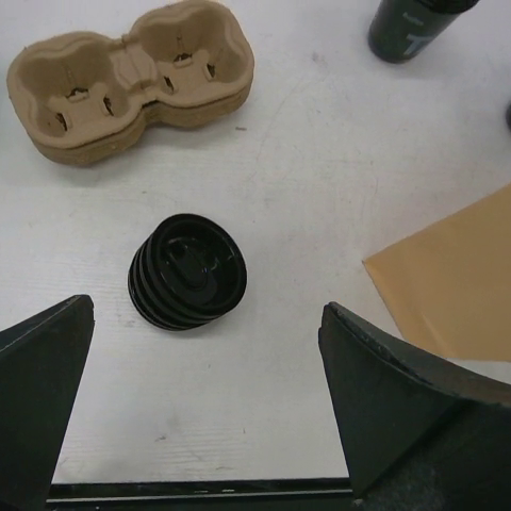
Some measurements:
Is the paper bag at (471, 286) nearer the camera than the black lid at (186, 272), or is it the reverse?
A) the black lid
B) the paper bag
B
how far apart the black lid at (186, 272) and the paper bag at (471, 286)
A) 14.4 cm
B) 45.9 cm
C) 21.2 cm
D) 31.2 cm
C
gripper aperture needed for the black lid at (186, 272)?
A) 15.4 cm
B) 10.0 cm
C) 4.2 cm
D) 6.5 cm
B
